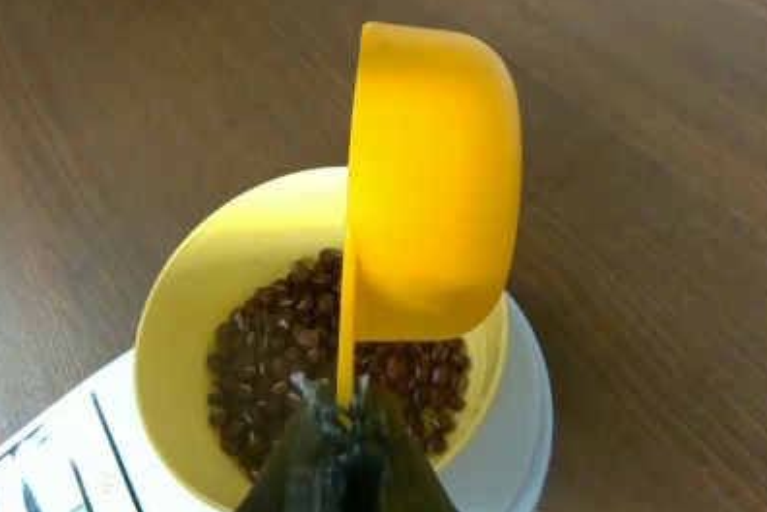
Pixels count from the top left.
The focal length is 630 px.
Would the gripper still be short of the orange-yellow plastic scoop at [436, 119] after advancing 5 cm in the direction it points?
No.
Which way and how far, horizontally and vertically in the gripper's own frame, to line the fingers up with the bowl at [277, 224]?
Left 3.1 cm, down 4.3 cm.
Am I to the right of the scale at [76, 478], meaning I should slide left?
Yes.
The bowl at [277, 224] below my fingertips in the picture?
No.
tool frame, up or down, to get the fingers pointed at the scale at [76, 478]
Down.
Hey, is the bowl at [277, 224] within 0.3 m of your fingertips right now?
Yes.
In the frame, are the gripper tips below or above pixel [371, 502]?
Above.
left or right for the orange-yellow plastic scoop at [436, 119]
Right.
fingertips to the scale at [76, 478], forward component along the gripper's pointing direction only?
About 10.3 cm.
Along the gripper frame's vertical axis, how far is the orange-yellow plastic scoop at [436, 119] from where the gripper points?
Up 3.7 cm.
